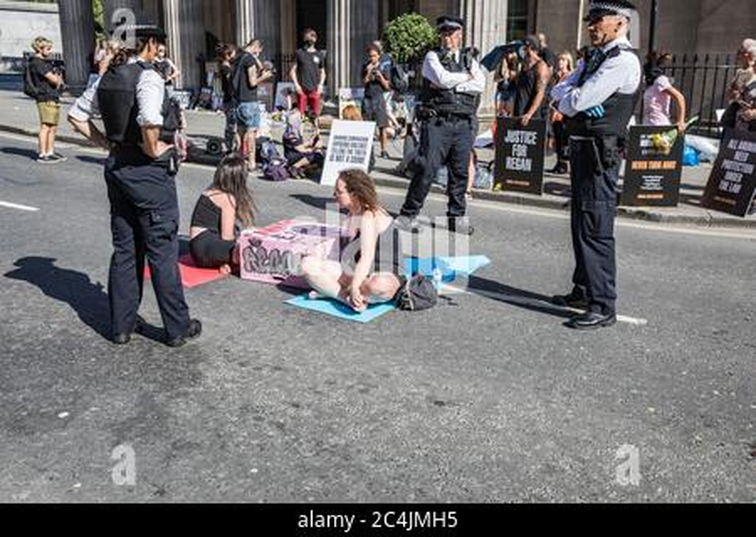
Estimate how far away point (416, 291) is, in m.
5.426
